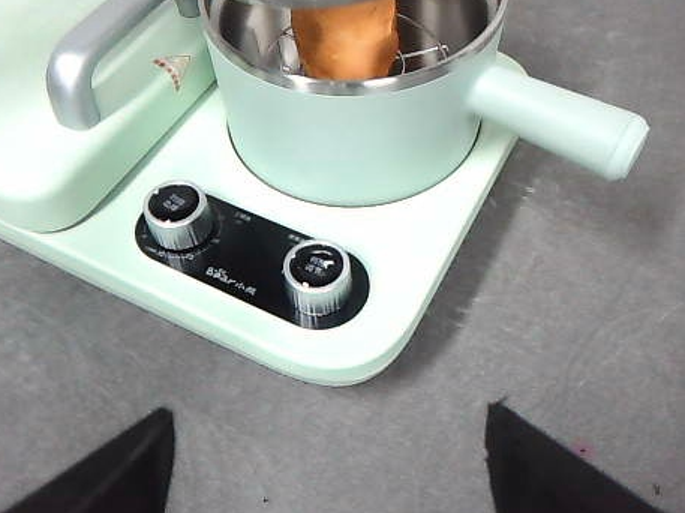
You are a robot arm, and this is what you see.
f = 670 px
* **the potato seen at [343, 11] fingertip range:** 10.2 in
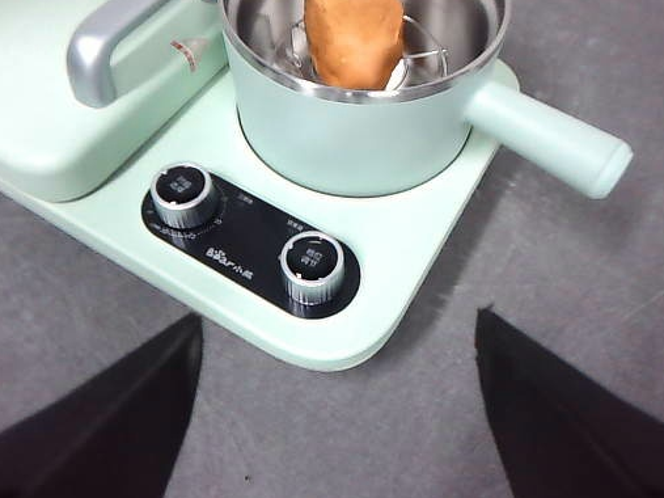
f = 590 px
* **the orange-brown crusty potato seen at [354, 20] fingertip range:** 8.7 in
